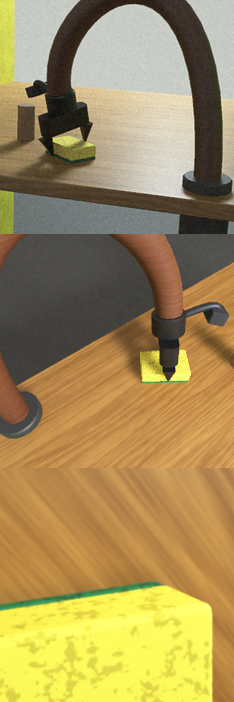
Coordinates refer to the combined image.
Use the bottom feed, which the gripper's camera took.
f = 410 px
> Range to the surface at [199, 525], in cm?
About 13.8 cm.
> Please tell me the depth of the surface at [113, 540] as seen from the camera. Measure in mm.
It's 128 mm away.
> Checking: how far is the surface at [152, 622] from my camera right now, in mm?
It's roughly 103 mm from the lens.
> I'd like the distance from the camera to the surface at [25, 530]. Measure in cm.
About 11.7 cm.
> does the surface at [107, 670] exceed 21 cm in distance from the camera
no
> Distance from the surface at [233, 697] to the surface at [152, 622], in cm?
roughly 7.2 cm
